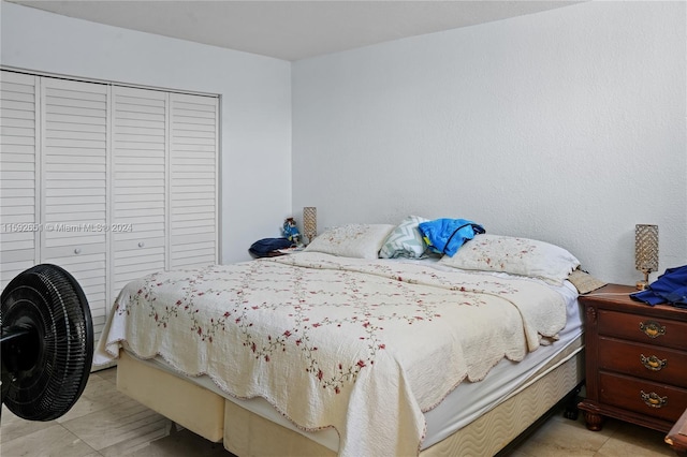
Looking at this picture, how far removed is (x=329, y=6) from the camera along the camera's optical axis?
3178 mm

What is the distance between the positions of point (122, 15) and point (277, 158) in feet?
5.61

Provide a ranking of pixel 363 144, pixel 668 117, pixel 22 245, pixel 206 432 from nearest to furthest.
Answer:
pixel 206 432 → pixel 668 117 → pixel 22 245 → pixel 363 144

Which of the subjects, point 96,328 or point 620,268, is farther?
point 96,328

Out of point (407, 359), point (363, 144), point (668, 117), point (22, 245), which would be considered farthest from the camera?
point (363, 144)

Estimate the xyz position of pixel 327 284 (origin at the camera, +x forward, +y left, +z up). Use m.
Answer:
(2.59, 0.08, -0.28)

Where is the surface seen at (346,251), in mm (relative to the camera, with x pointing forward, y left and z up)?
(3625, -19, -161)

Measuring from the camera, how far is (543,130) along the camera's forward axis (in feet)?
10.5

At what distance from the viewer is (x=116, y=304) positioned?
2656 millimetres

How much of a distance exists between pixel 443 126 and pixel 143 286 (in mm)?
2250

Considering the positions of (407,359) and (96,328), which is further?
(96,328)

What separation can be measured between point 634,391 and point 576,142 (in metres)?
1.41

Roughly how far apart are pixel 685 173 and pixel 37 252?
379cm

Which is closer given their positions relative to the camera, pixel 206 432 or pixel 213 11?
pixel 206 432

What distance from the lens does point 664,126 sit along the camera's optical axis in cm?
275

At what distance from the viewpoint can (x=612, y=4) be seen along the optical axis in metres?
2.90

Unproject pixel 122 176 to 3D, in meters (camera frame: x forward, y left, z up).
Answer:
(3.66, 1.55, 0.37)

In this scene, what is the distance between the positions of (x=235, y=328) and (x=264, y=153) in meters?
2.67

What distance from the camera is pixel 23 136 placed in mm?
3232

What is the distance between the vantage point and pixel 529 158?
3.27 meters

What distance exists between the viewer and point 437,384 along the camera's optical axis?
1.75 meters

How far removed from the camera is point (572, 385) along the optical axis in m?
2.77

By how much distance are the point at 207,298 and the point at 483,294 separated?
1.24m
